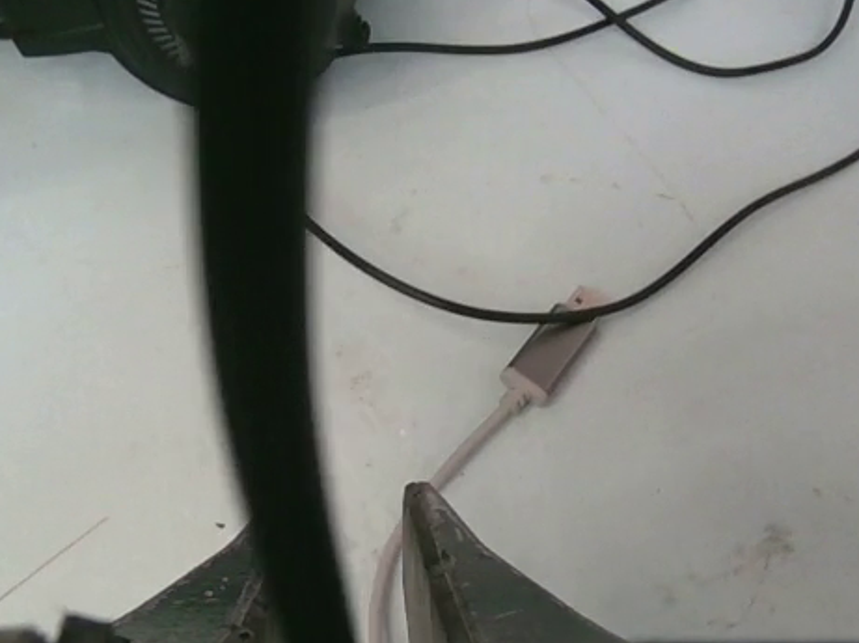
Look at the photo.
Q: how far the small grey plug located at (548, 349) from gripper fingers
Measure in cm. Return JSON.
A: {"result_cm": 14.7}
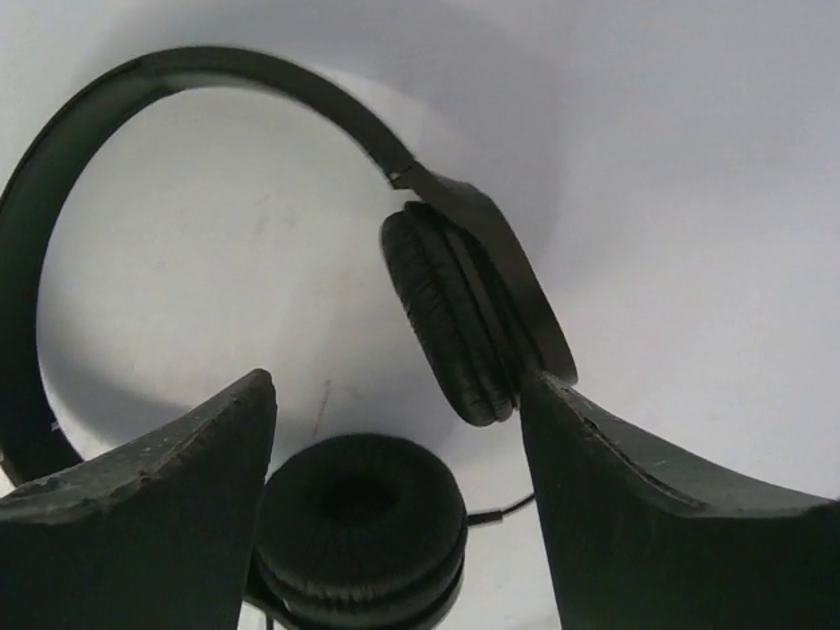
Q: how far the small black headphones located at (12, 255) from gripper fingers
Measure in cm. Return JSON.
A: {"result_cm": 13.1}
